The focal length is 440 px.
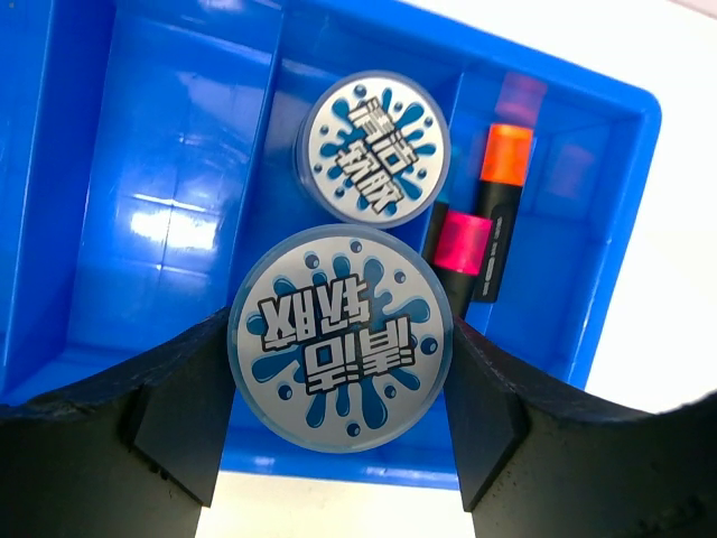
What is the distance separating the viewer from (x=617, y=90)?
0.19 metres

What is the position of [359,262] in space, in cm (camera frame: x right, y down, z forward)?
(0.0, -0.3, 12.6)

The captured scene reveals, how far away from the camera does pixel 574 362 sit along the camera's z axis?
0.21 meters

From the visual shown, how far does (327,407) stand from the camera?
12.3 cm

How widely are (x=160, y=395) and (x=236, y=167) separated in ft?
0.59

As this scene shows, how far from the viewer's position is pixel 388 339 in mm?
114

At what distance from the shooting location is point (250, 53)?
0.22 m

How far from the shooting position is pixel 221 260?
0.24 m

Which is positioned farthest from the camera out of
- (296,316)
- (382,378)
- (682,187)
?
(682,187)

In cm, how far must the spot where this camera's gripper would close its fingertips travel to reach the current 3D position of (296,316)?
2.9

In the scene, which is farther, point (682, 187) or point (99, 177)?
point (682, 187)

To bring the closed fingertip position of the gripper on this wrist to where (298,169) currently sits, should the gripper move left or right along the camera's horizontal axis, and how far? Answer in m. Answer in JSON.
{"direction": "left", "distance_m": 0.020}

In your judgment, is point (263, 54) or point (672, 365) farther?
point (672, 365)

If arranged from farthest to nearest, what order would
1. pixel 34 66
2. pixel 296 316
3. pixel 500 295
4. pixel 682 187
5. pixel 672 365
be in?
pixel 672 365 → pixel 682 187 → pixel 500 295 → pixel 34 66 → pixel 296 316

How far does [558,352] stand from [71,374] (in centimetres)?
24.5

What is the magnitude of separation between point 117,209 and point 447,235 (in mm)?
178

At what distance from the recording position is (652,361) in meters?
0.32

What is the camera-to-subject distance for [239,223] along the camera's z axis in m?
0.20

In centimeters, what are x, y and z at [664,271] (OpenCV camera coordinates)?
(22.0, -0.1, 31.3)

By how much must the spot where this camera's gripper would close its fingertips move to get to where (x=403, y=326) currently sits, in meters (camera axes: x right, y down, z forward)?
(0.019, -0.001, -0.022)

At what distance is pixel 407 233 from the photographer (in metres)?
0.22

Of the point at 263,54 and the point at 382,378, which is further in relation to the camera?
the point at 263,54

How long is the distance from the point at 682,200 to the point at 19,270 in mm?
390

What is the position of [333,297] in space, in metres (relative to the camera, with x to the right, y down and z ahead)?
(-0.007, 0.007, 0.125)

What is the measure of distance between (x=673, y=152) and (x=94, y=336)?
14.99 inches

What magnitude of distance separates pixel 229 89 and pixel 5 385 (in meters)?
0.17

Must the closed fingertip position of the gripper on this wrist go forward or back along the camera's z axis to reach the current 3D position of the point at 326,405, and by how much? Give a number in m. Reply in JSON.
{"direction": "back", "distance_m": 0.027}
